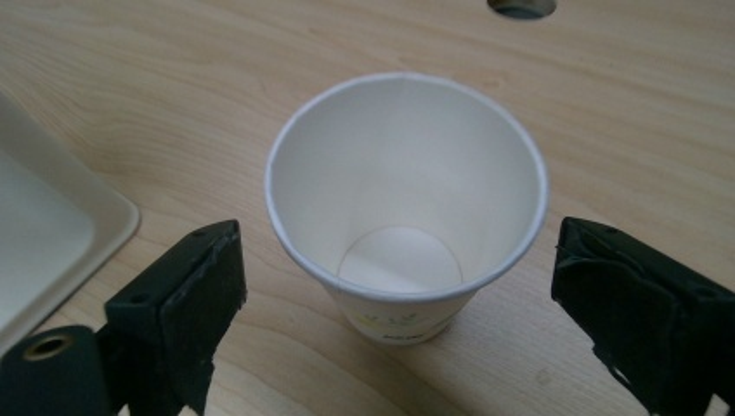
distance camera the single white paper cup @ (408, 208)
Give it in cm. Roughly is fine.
16
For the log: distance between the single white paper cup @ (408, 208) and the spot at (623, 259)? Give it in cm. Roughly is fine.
9
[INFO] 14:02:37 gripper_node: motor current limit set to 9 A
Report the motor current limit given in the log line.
9 A
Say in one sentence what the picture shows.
The picture shows a white paper cup on a light wooden surface, seen from above between two black gripper fingers.
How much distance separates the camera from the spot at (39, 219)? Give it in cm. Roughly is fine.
17
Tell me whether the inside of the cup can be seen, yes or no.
Yes, it can be seen.
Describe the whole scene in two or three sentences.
An empty white paper cup stands on a light wood-grain surface, between two black gripper fingers. Part of a pale tray-like object is visible at the left edge. There is a dark round hole in the surface near the top of the view.
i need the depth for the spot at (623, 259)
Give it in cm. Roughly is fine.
7
